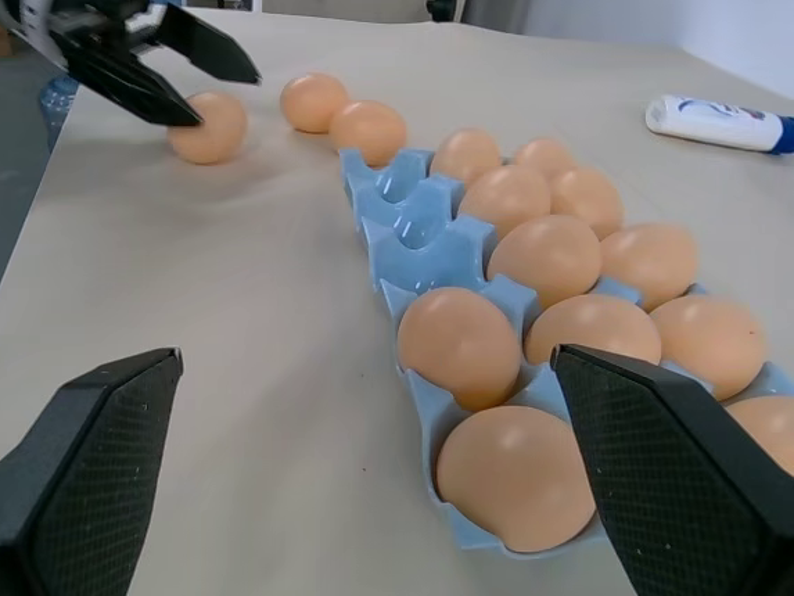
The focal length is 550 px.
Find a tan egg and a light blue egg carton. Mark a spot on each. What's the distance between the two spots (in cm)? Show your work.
Tan egg: at (509, 466), depth ~ 15.3 cm
Light blue egg carton: at (423, 246), depth ~ 27.6 cm
Gap in the image plane ~ 7.8 cm
Depth gap = 27.6 - 15.3 = 12.3 cm
Distance = sqrt(gap in the image plane**2 + depth gap**2) = sqrt(7.8**2 + 12.3**2) = 14.6 cm
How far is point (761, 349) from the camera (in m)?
0.20
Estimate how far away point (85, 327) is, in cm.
22.0
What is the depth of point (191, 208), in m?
0.30
